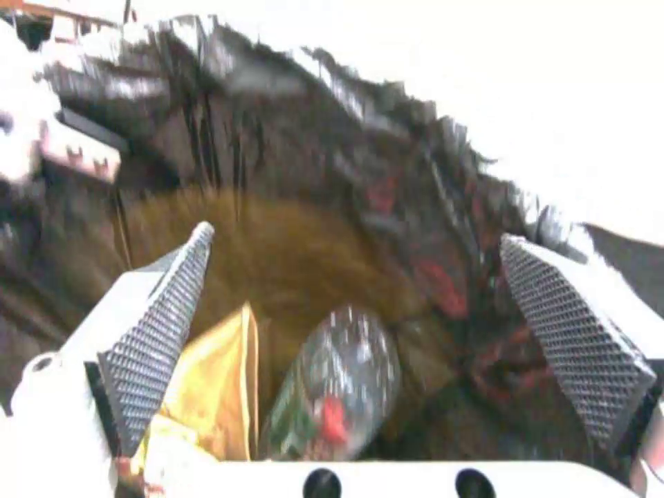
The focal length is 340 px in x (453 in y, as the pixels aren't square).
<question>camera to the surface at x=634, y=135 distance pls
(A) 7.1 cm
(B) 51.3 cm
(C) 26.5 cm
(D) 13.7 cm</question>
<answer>C</answer>
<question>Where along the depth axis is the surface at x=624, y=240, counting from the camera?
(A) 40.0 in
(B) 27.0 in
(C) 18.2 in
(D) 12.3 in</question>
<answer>D</answer>
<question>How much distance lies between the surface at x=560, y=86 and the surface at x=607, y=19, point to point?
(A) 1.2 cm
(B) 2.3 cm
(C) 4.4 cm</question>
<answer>C</answer>
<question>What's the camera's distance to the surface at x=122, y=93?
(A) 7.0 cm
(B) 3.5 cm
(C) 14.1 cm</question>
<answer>C</answer>
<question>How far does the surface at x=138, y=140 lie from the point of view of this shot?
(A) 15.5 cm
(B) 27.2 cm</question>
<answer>A</answer>
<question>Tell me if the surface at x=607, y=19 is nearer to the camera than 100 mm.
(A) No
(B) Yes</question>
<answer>A</answer>
